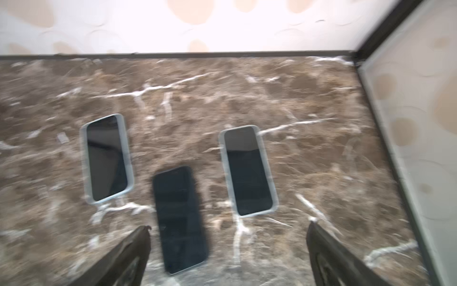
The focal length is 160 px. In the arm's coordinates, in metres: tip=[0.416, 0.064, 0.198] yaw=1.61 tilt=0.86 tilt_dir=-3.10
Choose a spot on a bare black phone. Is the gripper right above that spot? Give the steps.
Bare black phone: at (179, 219)
Going straight down, the gripper lands at: (227, 220)
Offset right in the image ≈ -0.081 m
Offset up in the image ≈ 0.001 m
Image right, in the arm's axes = (cos(yaw), sin(yaw)) = (cos(1.61), sin(1.61)) = (-0.039, 0.999)
Image up, in the arm's axes = (-sin(yaw), cos(yaw)) = (-0.999, -0.039)
Move = offset right · image right + offset up · image up = -0.081 · (-0.039, 0.999) + 0.001 · (-0.999, -0.039) = (0.002, -0.081) m
New position = tip + move = (0.416, 0.064) + (0.002, -0.081) = (0.418, -0.017) m
Length of the move = √(0.002² + (-0.081)²) = 0.081 m
Lined up (within 0.02 m)? 0.081 ≥ 0.02, so no
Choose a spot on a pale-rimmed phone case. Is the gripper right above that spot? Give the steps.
Pale-rimmed phone case: at (106, 159)
Going straight down, the gripper lands at: (227, 220)
Offset right in the image ≈ -0.219 m
Offset up in the image ≈ 0.097 m
Image right, in the arm's axes = (cos(yaw), sin(yaw)) = (cos(1.61), sin(1.61)) = (-0.039, 0.999)
Image up, in the arm's axes = (-sin(yaw), cos(yaw)) = (-0.999, -0.039)
Move = offset right · image right + offset up · image up = -0.219 · (-0.039, 0.999) + 0.097 · (-0.999, -0.039) = (-0.088, -0.223) m
New position = tip + move = (0.416, 0.064) + (-0.088, -0.223) = (0.328, -0.159) m
Length of the move = √((-0.088)² + (-0.223)²) = 0.240 m
Lined up (within 0.02 m)? 0.240 ≥ 0.02, so no
